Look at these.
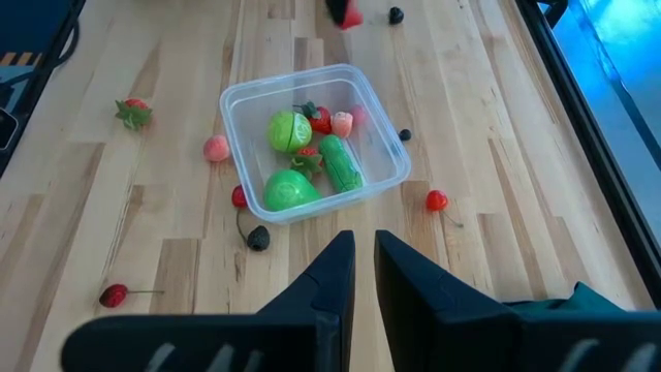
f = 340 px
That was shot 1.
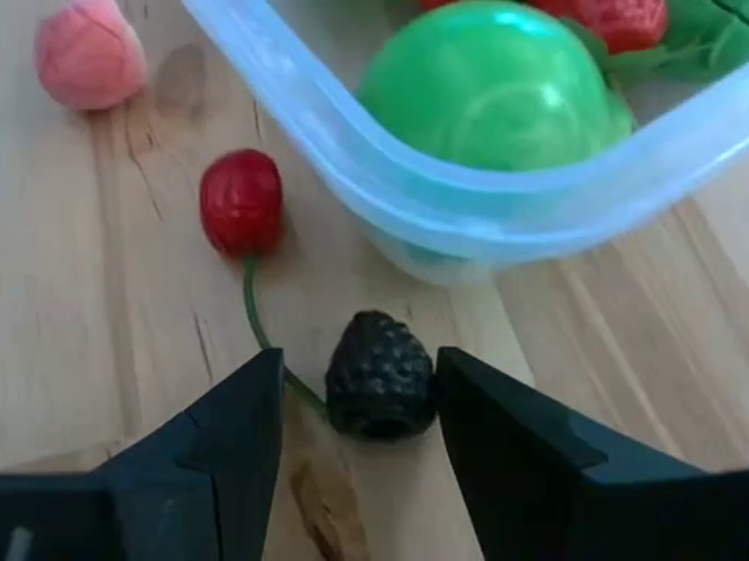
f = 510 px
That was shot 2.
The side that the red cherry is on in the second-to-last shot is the right.
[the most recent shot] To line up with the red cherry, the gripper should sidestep left.
